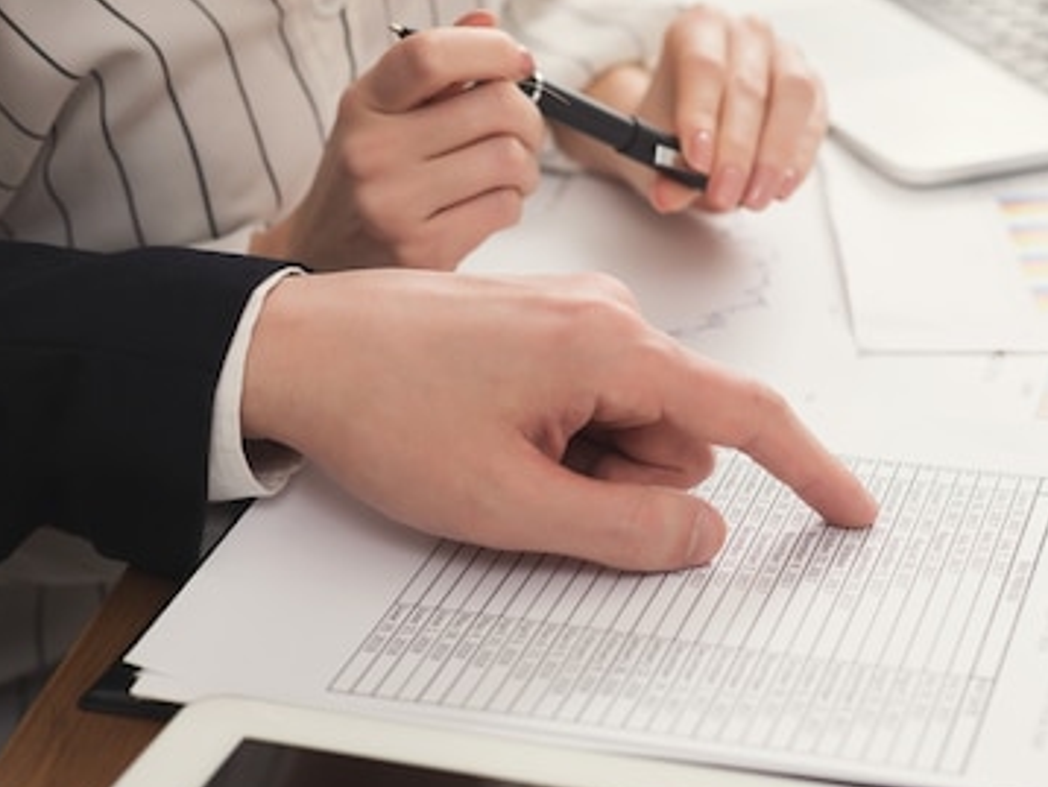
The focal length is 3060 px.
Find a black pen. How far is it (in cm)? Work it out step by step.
Position in the image: (607, 127)
Edges: (396, 24), (704, 177)
Size in pixels = √((704 - 396)² + (177 - 24)²) = 344 px
Physical size ≈ 11.0 cm
Depth = focal length × physical size / size in pixels = 3060 × 11.0 / 344 = 97.8 cm
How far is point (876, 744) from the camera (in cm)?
72.4
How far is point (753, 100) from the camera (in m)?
1.03
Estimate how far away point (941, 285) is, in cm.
96.6
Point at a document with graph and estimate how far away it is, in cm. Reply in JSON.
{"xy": [856, 630], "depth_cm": 76.6}
